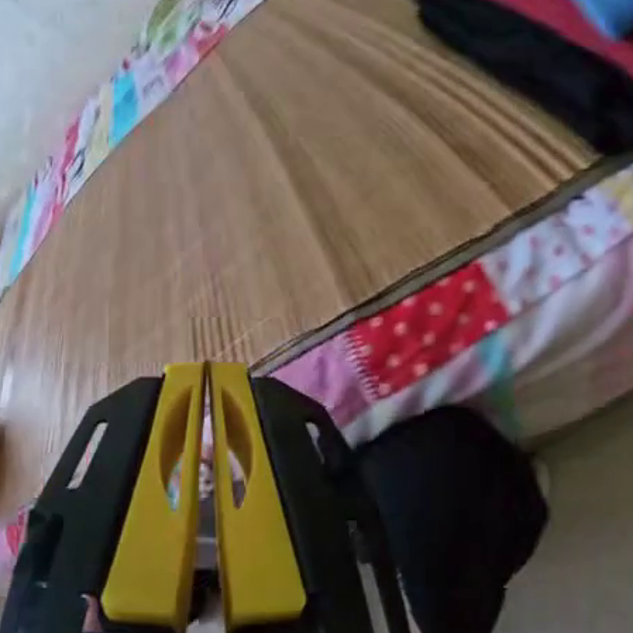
Prompt: In three-dimensional space, how far apart are the spot at pixel (371, 196) and the spot at pixel (231, 189) (centimetres)?
Response: around 19.6 centimeters

Prompt: Quick one: the spot at pixel (103, 374) or the spot at pixel (371, 196), which is farther out from the camera?
Response: the spot at pixel (103, 374)

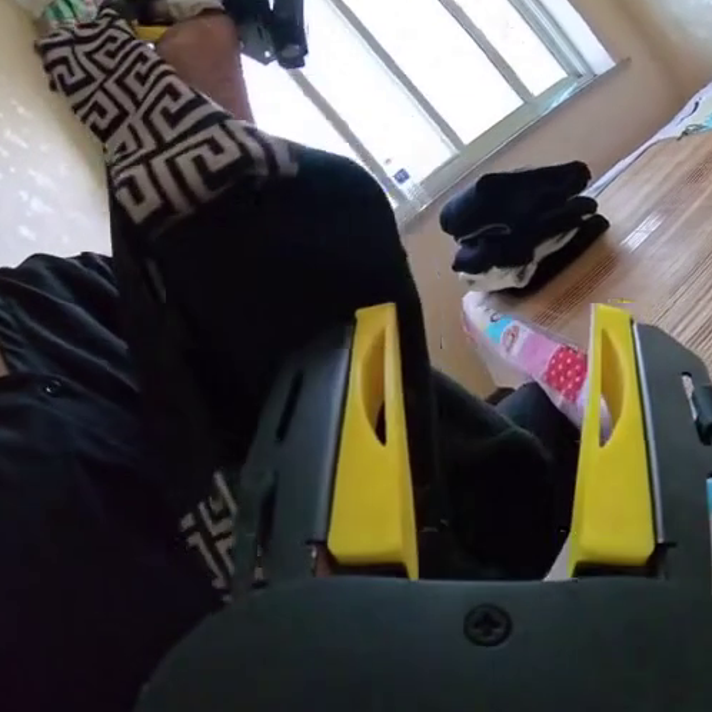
Prompt: In three-dimensional space, how far apart are the spot at pixel (615, 119) and the spot at pixel (581, 223) (centimetres)?
Response: around 104.9 centimeters

Prompt: Quick one: the spot at pixel (435, 116) or the spot at pixel (509, 198), which is farther out from the camera?
Response: the spot at pixel (435, 116)

